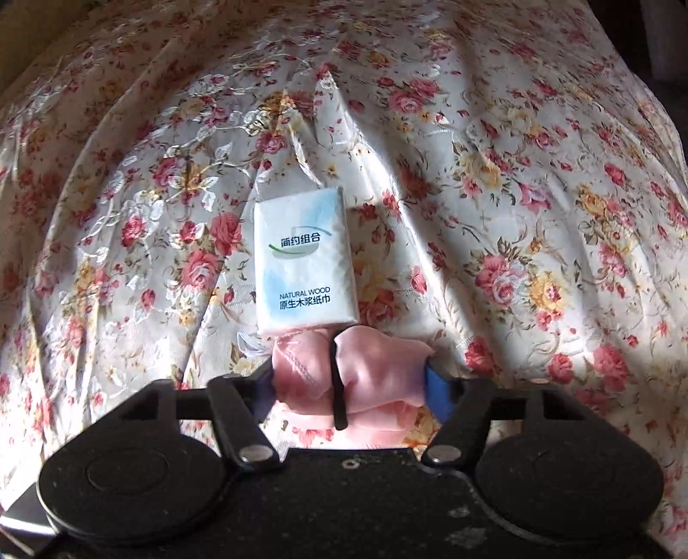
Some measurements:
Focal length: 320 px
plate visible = nope
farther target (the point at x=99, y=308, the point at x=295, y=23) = point at x=295, y=23
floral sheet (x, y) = x=516, y=181
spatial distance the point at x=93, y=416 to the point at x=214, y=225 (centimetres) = 16
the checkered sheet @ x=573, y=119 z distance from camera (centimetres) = not in the image
